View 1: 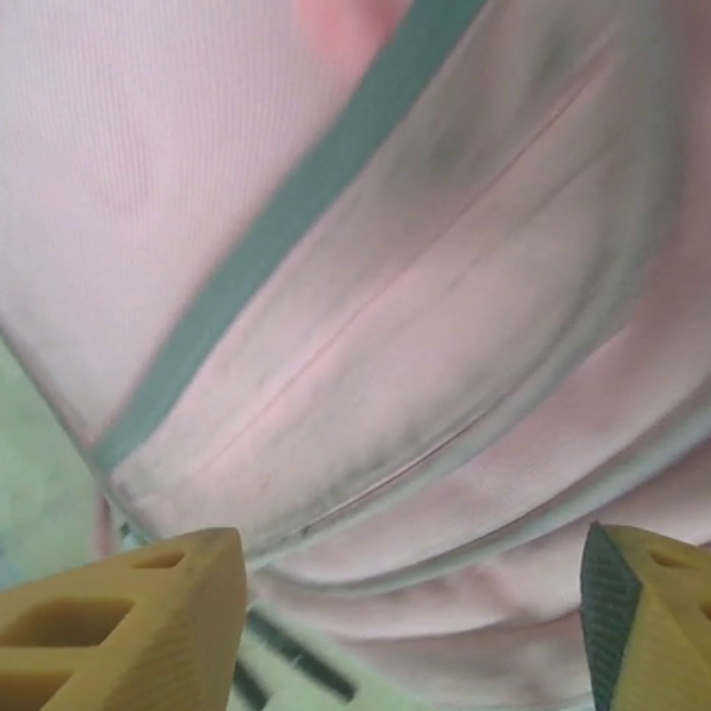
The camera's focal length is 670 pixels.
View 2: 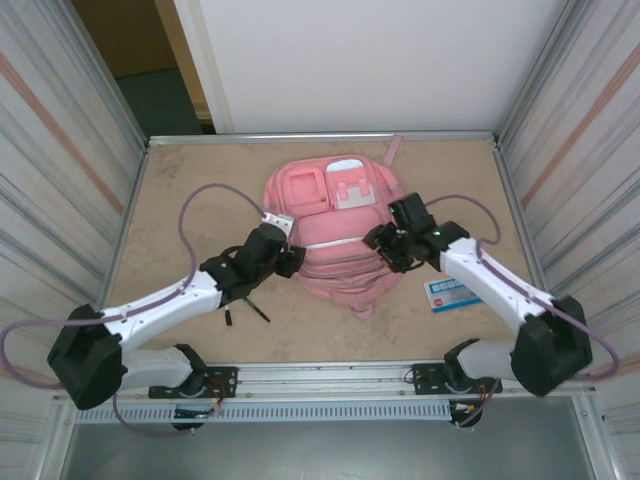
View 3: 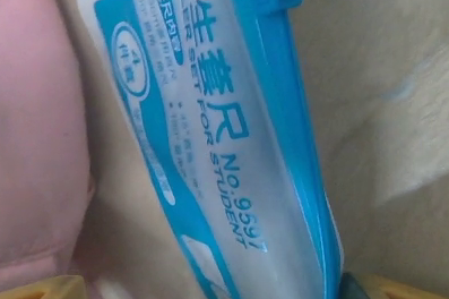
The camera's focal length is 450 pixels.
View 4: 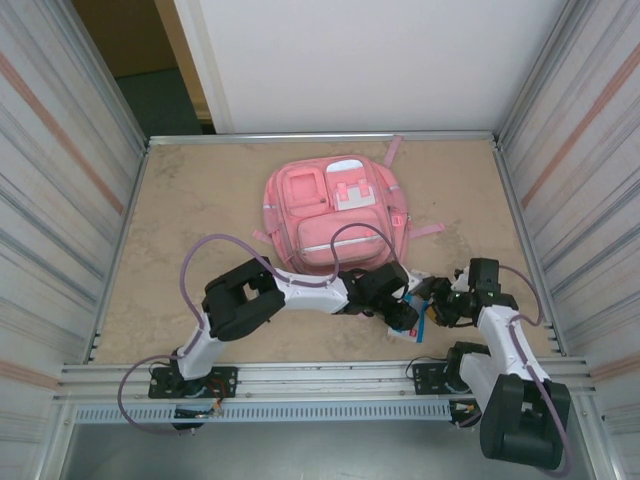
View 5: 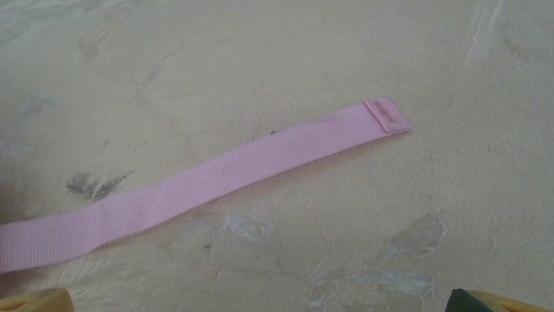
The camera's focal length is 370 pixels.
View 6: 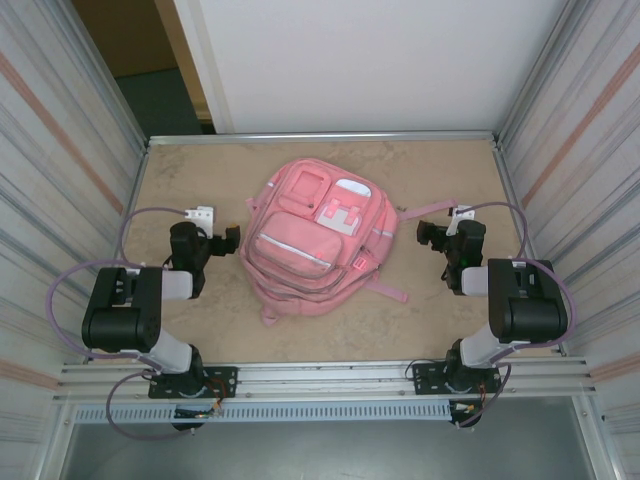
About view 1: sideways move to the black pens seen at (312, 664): 5.6 cm left.
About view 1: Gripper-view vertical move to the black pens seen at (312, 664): Down.
